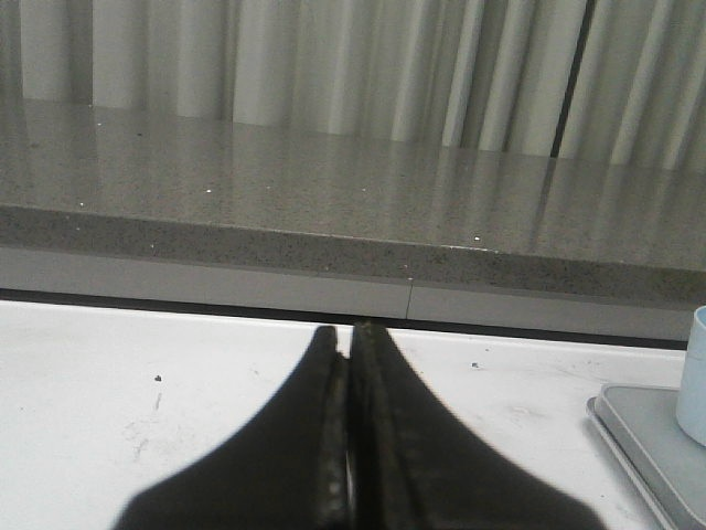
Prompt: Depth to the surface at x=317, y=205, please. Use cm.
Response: Roughly 60.9 cm.

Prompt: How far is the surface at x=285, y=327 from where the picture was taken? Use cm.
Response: Roughly 53.6 cm.

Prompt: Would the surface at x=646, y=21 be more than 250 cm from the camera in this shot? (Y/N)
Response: N.

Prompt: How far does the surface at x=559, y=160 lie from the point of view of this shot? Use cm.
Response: Roughly 112.6 cm.

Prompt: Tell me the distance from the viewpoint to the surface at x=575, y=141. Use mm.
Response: Roughly 1153 mm.

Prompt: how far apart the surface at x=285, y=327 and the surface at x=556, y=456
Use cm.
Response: Roughly 26.5 cm.

